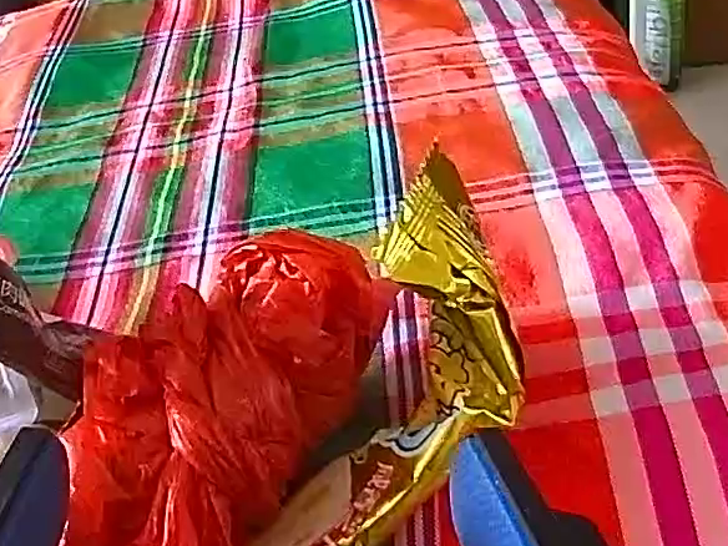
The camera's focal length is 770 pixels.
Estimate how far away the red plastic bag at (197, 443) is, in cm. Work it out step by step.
Actual size ≈ 4.5 cm
Edge pixels: (83, 400), (289, 478)
Apparent size = √((289 - 83)² + (478 - 400)²) = 220 px
Depth = focal length · actual size / apparent size = 770 · 4.5 / 220 = 15.8 cm
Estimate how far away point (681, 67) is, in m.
1.093
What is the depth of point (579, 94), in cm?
26.3
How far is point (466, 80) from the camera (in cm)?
28.5
